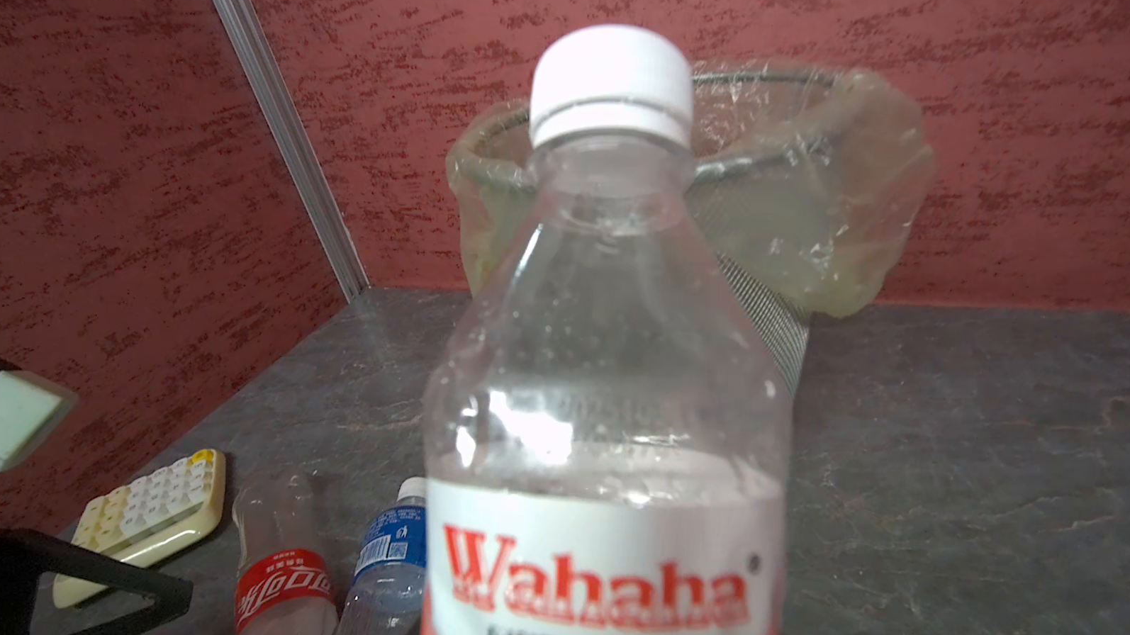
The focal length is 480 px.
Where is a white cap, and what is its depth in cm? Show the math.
Pixel: (613, 76)
Edge pixels: (532, 85), (692, 86)
Span in pixels = sqrt((692 - 532)^2 + (86 - 85)^2) = 160 px
Physical span: about 2.9 cm
Distance = focal length * physical span / span in pixels = 480 * 2.9 / 160 = 8.7 cm
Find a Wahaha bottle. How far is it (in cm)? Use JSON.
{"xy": [594, 634], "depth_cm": 5.5}
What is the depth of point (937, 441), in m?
0.420
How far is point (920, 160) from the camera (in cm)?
25.4
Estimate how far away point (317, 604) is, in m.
0.339
